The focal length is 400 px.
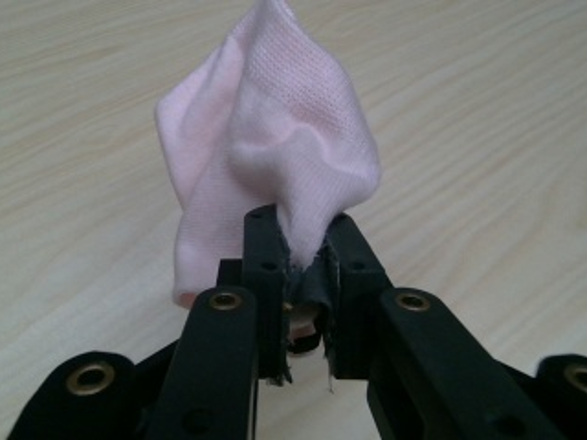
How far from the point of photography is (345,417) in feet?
0.549

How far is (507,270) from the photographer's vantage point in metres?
0.208

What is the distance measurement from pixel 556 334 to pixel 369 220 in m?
0.100

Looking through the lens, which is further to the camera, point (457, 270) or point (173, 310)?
point (457, 270)

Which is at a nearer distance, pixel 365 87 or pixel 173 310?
pixel 173 310

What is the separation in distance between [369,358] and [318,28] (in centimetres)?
25.2

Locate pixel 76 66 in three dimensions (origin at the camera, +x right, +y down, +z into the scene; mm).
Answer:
(-136, -96, 237)

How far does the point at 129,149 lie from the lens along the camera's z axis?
0.214 metres

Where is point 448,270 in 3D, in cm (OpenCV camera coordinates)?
(7.6, 2.5, 20.4)

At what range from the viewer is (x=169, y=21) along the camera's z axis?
26.5 centimetres

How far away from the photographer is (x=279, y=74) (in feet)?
0.331

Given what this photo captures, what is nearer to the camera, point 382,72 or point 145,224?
point 145,224

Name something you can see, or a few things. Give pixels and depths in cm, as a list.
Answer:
- pink cloth (276, 156): 10.0 cm

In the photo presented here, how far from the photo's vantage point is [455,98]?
0.851 ft

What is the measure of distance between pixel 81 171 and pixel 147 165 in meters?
0.035

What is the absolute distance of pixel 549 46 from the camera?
29.3 cm

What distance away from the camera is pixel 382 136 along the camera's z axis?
0.781 ft

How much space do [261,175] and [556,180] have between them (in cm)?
20.6
